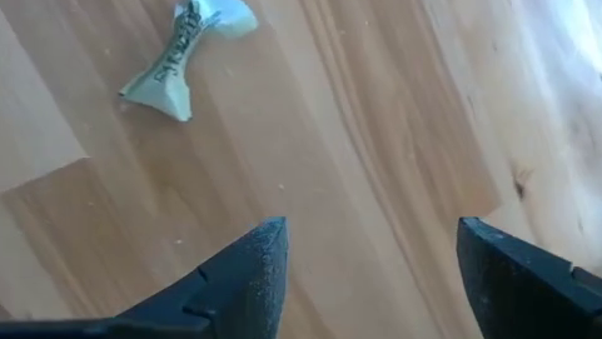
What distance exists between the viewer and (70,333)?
3.7 cm

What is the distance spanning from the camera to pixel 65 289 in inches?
6.52

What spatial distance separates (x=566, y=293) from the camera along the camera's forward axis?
0.203ft

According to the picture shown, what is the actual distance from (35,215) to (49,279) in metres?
0.03

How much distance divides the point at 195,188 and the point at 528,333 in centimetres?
13.6

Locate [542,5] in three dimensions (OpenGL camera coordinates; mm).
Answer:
(135, 92, -214)

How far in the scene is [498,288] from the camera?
0.08m

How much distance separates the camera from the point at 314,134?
0.19 meters

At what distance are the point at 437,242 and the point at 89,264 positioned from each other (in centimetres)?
15.8

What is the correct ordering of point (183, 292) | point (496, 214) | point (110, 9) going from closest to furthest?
point (183, 292)
point (110, 9)
point (496, 214)

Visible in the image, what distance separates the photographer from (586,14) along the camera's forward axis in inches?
8.74

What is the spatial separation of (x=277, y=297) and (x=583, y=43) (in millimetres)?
238

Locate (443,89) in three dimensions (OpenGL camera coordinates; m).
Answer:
(0.073, 0.041, -0.201)

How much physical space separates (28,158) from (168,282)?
70mm

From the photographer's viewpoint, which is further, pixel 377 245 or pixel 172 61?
pixel 377 245

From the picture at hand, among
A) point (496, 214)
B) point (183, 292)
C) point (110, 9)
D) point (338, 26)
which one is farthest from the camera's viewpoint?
point (496, 214)

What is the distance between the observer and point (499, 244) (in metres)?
0.08

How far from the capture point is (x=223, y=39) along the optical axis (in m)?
0.17

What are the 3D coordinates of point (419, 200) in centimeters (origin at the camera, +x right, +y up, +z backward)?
(6.0, -1.6, -20.2)

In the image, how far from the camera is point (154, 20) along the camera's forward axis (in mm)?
167

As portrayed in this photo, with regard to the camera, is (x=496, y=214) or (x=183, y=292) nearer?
(x=183, y=292)

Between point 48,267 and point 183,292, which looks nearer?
point 183,292

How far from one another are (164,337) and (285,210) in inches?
5.43
